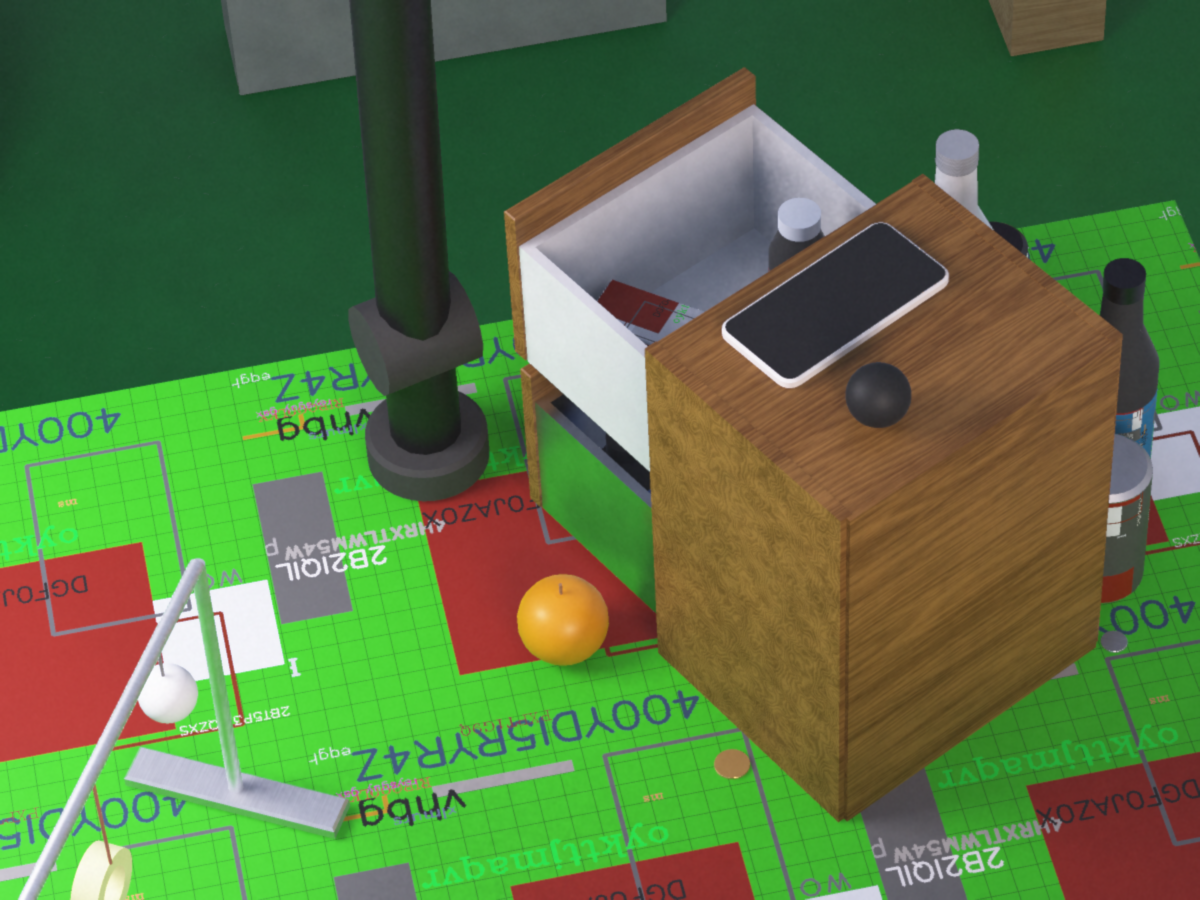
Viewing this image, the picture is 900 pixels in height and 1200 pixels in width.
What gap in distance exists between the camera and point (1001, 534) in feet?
9.413

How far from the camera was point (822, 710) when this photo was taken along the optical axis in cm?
289.7

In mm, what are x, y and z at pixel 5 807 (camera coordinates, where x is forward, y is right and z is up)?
(3009, -423, -254)

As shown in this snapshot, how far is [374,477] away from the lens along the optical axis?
3191mm

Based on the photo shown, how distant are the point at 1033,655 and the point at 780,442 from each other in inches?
13.36

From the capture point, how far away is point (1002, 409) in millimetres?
2782

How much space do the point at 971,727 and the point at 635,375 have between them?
361 millimetres

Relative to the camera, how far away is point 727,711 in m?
3.030

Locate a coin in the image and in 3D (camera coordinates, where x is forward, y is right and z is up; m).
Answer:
(732, 764), at (3.007, 0.094, -0.223)

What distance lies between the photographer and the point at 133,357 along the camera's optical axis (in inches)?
172.16

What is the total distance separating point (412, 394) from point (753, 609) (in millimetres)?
356

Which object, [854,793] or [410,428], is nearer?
[854,793]

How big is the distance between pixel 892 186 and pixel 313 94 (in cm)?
64.4

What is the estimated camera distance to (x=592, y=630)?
9.967 feet

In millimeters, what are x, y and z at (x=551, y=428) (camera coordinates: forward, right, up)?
(3069, -35, 16)

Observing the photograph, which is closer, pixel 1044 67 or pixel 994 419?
pixel 994 419

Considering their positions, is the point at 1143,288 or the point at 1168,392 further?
the point at 1168,392

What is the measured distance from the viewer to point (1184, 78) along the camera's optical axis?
4582 mm
